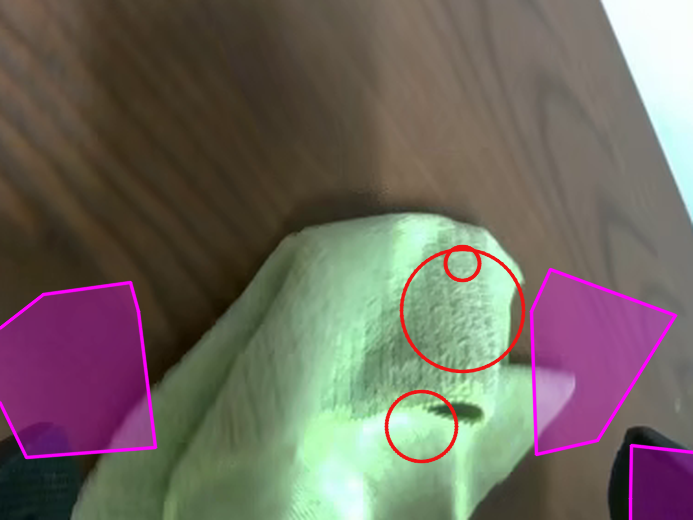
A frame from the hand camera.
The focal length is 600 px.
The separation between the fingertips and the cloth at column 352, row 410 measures fourteen centimetres.
